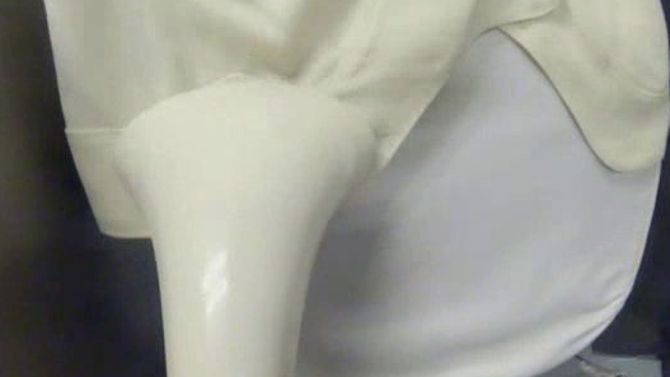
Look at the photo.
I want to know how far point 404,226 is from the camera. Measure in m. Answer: Roughly 0.240 m
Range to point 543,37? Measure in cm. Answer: Roughly 20.2 cm
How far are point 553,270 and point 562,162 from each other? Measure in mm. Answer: Roughly 93 mm
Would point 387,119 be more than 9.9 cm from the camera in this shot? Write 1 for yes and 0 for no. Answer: 1
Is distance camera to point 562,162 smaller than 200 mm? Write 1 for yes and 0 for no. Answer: 0
